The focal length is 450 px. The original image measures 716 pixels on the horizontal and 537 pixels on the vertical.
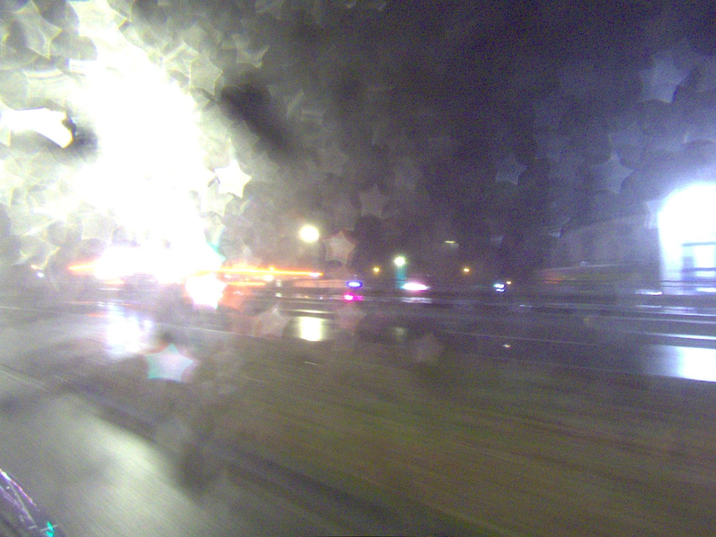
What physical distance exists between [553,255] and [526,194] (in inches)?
775

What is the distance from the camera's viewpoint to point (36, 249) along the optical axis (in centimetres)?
3476

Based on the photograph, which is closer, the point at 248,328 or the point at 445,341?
the point at 445,341

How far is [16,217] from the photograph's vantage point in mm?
33706

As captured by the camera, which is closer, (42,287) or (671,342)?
(671,342)

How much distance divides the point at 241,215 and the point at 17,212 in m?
24.3

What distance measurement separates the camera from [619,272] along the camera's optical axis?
924 inches

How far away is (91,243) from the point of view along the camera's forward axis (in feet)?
124

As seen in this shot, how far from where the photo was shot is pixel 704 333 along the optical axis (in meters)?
10.7

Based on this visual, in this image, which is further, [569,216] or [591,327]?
[569,216]

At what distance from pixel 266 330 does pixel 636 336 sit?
32.8 feet

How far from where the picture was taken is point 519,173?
15226mm

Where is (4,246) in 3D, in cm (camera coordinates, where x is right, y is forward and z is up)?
(-2787, 3584, 171)

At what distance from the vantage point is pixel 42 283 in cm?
3887

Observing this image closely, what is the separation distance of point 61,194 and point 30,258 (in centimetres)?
649

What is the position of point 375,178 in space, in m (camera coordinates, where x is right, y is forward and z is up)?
(0.29, 7.07, 1.38)

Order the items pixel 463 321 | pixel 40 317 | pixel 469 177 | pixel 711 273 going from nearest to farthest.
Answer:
1. pixel 463 321
2. pixel 469 177
3. pixel 40 317
4. pixel 711 273

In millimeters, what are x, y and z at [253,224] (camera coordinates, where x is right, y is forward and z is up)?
(-5106, 22017, 2083)

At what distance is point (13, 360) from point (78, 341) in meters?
2.47

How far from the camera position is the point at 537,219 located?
48.6 ft

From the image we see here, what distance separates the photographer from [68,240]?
119 feet

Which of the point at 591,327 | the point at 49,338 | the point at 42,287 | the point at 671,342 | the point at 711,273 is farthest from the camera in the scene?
the point at 42,287

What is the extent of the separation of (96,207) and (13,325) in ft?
48.5
